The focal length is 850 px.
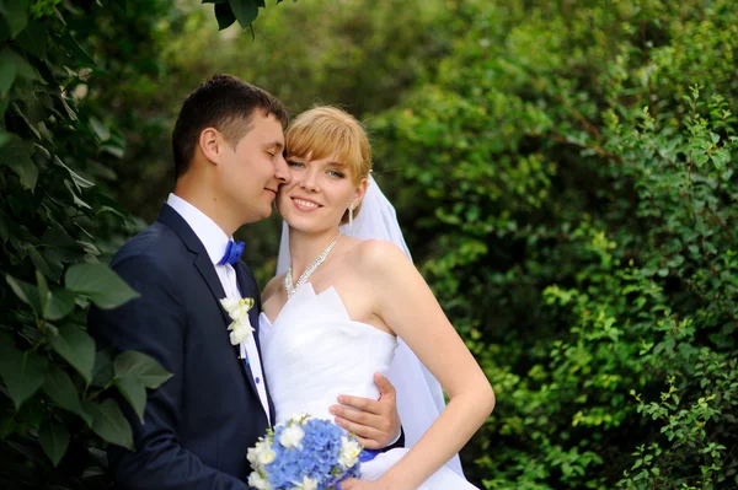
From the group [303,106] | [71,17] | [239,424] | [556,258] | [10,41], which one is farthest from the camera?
[303,106]

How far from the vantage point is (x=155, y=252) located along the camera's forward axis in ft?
8.39

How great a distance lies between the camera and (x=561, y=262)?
516 cm

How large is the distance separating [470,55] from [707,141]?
3433mm

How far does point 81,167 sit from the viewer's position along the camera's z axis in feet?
15.6

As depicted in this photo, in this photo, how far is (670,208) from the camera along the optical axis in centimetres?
399

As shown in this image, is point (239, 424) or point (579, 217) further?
point (579, 217)

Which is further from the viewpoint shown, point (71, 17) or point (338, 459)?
point (71, 17)

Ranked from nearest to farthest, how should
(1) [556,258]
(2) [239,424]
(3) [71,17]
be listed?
(2) [239,424] → (3) [71,17] → (1) [556,258]

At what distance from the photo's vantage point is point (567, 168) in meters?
5.64

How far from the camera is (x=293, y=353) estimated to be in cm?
290

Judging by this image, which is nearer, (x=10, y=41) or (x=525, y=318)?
(x=10, y=41)

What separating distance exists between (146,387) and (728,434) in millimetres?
2361

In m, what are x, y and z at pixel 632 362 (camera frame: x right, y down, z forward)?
(1.20, 0.54, 3.86)

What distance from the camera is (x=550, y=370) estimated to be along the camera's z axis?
5.05 metres

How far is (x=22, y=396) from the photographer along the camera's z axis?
190cm

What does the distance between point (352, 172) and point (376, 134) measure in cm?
437

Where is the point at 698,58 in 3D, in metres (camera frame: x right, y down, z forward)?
(1.73, -0.99, 4.45)

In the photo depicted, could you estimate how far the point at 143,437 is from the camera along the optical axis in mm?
2309

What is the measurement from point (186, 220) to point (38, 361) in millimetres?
877

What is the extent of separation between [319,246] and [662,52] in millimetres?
2311

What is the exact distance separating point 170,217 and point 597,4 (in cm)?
382

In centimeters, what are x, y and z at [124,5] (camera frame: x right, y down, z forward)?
(-85, -83, 293)
